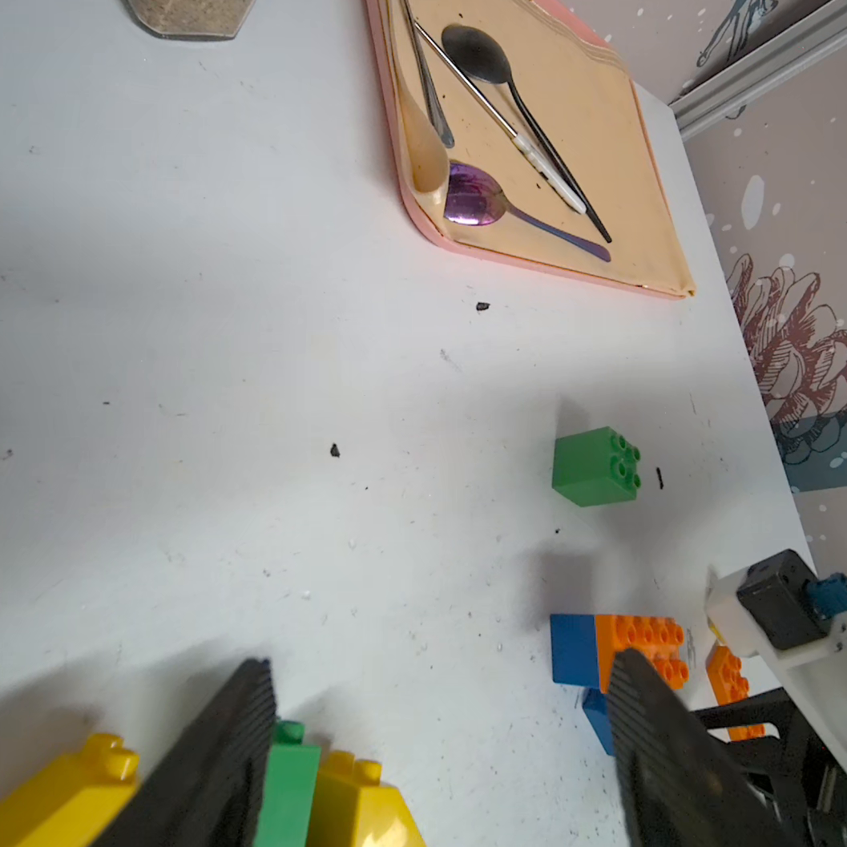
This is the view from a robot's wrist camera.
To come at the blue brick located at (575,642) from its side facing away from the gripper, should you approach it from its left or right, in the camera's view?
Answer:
right
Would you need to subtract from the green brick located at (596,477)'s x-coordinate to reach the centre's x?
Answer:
yes
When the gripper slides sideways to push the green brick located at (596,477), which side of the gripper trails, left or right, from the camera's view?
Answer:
left
